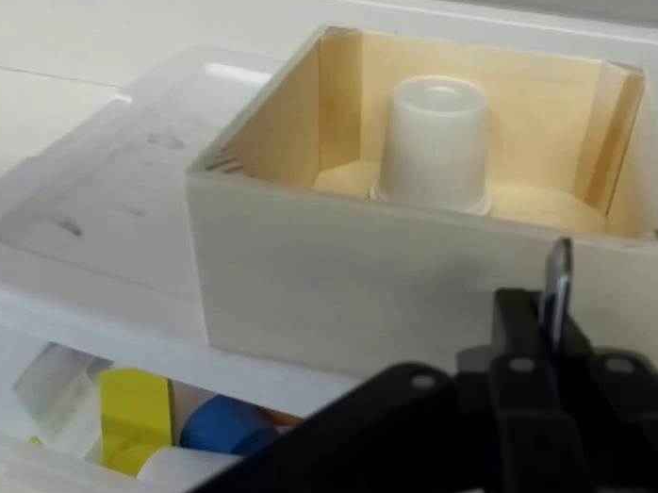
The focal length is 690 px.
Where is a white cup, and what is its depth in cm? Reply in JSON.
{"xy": [434, 156], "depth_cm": 26.2}
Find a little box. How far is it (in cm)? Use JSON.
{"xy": [350, 281], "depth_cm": 19.1}
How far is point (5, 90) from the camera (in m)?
0.579
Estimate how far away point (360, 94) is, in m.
0.294
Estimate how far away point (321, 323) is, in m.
0.201
